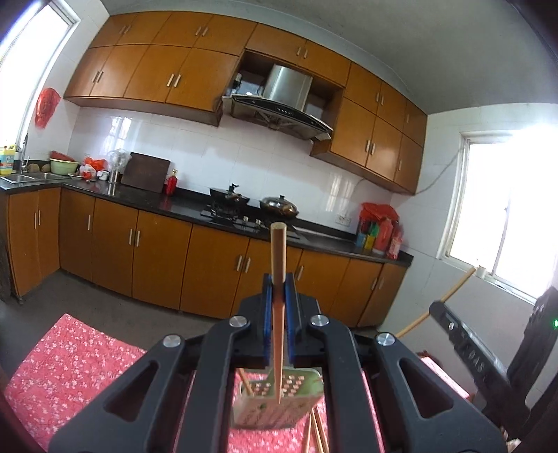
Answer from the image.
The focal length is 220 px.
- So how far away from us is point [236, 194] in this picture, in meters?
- 1.42 meters
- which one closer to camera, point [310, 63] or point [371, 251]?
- Point [310, 63]
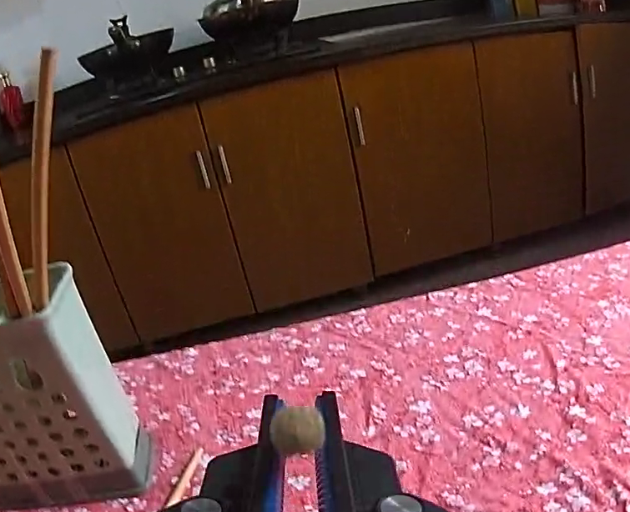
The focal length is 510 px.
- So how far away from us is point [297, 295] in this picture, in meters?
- 1.56 meters
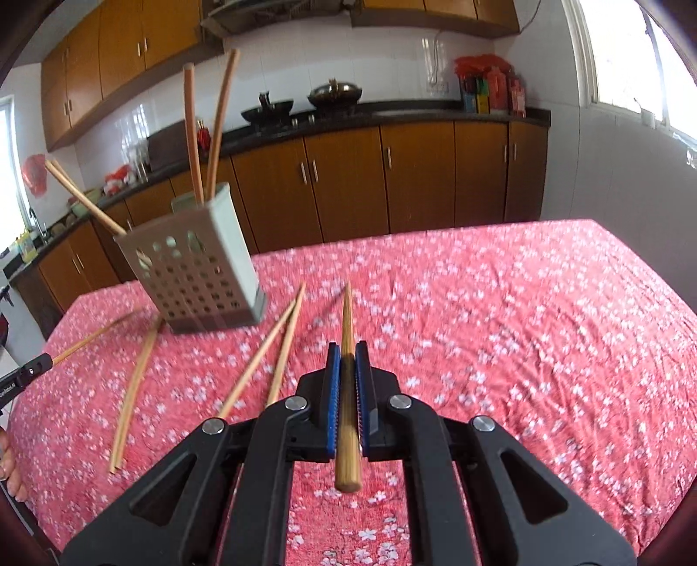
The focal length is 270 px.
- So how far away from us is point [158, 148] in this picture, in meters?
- 1.38 meters
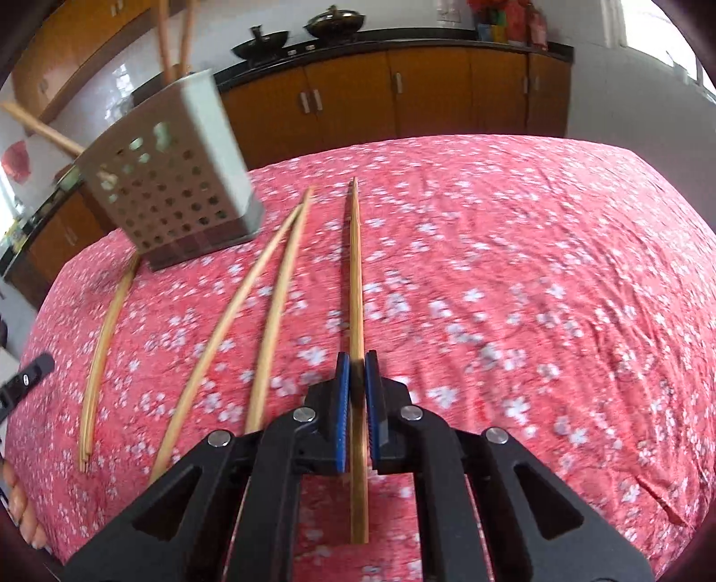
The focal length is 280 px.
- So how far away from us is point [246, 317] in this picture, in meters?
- 0.16 meters
